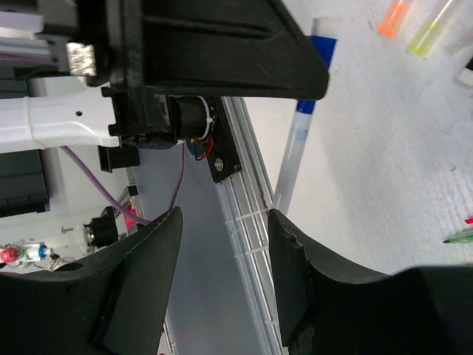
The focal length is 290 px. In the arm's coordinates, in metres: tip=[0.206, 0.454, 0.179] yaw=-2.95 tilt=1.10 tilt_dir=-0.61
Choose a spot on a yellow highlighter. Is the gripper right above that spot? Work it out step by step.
Yellow highlighter: pixel (434, 26)
Where the gripper would land: (383, 182)
Offset right in the image ≈ 0.026 m
Offset up in the image ≈ 0.114 m
Image right, in the arm's axes = (cos(yaw), sin(yaw)) = (cos(-2.95), sin(-2.95)) = (-0.982, -0.190)
Image up, in the arm's axes = (-sin(yaw), cos(yaw)) = (0.190, -0.982)
Move = offset right × image right + offset up × image up = 0.026 × (-0.982, -0.190) + 0.114 × (0.190, -0.982) = (-0.004, -0.117) m
Target = tip + move = (0.206, 0.454) + (-0.004, -0.117) = (0.202, 0.337) m
Length of the move = √((-0.004)² + (-0.117)²) = 0.117 m
Lined up (within 0.02 m)? 0.117 ≥ 0.02, so no
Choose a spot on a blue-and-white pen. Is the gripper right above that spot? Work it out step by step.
Blue-and-white pen: pixel (324, 37)
Where the gripper would land: (383, 182)
Offset right in the image ≈ 0.035 m (measured parallel to the ground, though from here the point appears left of the landing spot)
Offset up in the image ≈ 0.083 m
Image right, in the arm's axes = (cos(yaw), sin(yaw)) = (cos(-2.95), sin(-2.95)) = (-0.982, -0.190)
Image up, in the arm's axes = (-sin(yaw), cos(yaw)) = (0.190, -0.982)
Move = offset right × image right + offset up × image up = 0.035 × (-0.982, -0.190) + 0.083 × (0.190, -0.982) = (-0.019, -0.088) m
Target = tip + move = (0.206, 0.454) + (-0.019, -0.088) = (0.187, 0.366) m
Length of the move = √((-0.019)² + (-0.088)²) = 0.090 m
Lined up (within 0.02 m)? 0.090 ≥ 0.02, so no
